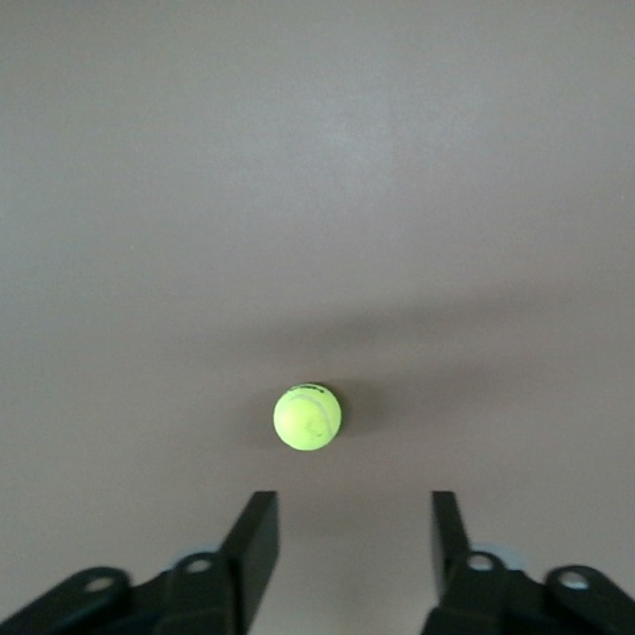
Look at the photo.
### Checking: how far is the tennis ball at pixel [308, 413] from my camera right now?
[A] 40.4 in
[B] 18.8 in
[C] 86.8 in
B

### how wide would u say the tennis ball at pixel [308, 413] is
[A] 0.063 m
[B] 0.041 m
A

